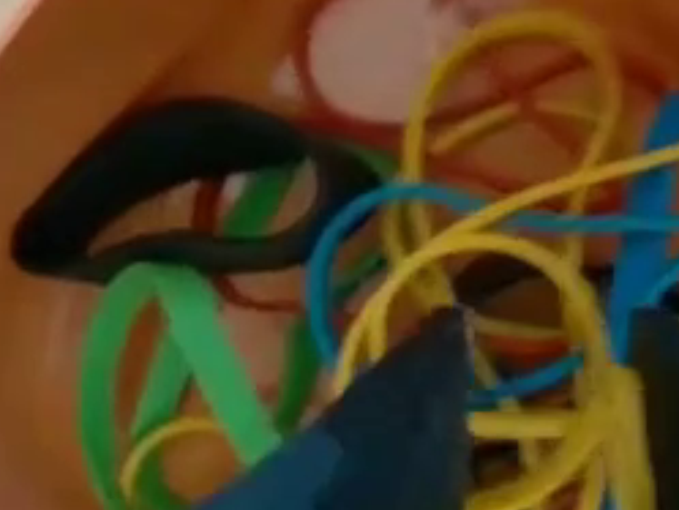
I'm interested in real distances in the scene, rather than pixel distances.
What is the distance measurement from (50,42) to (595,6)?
0.257 ft

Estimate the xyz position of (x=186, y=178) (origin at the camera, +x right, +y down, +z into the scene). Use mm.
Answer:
(-24, -12, 142)

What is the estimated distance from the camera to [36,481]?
0.157 metres

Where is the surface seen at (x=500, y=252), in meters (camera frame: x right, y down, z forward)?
(0.022, 0.000, 0.118)

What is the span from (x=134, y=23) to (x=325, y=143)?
1.26 inches

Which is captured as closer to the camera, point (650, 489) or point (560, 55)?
point (650, 489)

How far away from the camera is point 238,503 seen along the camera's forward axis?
0.207 feet

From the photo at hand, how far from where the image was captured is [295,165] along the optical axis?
142 mm

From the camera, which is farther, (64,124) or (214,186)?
(214,186)

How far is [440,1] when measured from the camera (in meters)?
0.140

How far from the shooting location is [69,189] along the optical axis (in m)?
0.136

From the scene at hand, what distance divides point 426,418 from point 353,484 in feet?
0.041

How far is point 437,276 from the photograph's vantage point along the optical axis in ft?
0.390

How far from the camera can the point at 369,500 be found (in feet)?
0.205

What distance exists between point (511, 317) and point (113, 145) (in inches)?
2.54

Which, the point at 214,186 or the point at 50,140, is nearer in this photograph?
the point at 50,140

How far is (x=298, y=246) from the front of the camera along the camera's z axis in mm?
130
